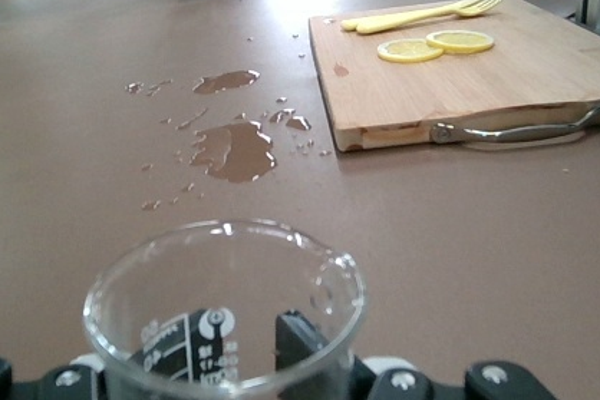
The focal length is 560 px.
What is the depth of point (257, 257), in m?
0.15
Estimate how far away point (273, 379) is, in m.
0.11
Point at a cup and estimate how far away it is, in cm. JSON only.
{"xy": [193, 317], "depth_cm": 14.1}
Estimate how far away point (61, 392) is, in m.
0.11
